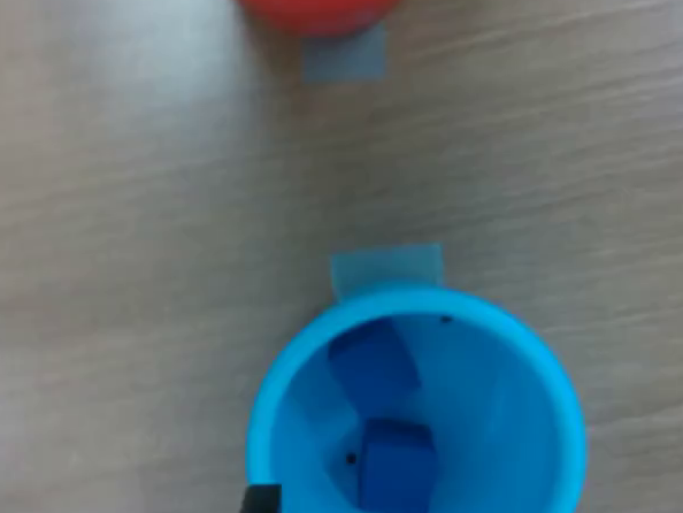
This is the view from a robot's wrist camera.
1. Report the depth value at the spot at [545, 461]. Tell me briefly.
0.220 m or so.
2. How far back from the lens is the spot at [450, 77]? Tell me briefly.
Looks like 0.267 m.
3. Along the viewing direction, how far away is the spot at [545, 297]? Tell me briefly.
0.278 m.
